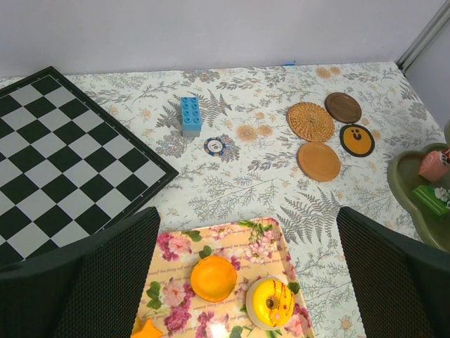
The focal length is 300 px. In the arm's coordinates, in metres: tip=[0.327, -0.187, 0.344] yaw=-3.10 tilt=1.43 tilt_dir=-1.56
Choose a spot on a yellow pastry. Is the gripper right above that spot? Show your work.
Yellow pastry: at (270, 296)
Spot straight below the gripper: (195, 306)
Error right in the image: about 0.100 m
Error up in the image: about 0.013 m
Image right, in the arm's axes = (cos(yaw), sin(yaw)) = (cos(-3.10), sin(-3.10)) = (-0.999, -0.042)
Image up, in the arm's axes = (-sin(yaw), cos(yaw)) = (0.042, -0.999)
Move = error right * image right + error up * image up = 0.100 * (-0.999, -0.042) + 0.013 * (0.042, -0.999) = (-0.099, -0.017) m
Goal = tip + move = (0.327, -0.187) + (-0.099, -0.017) = (0.228, -0.204) m
Length of the move = sqrt((-0.099)^2 + (-0.017)^2) = 0.100 m
Lined up (within 0.02 m)? 0.100 >= 0.02, so no
